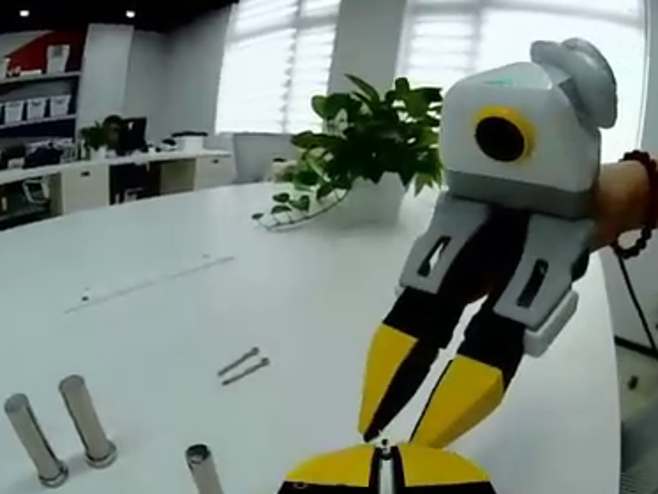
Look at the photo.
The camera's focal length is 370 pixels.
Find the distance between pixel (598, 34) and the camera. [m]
1.692
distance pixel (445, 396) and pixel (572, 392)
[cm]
27.0
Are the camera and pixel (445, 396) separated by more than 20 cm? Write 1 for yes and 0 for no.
0
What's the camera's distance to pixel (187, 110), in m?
4.813
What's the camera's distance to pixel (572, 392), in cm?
29.1
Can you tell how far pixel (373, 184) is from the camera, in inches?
32.8
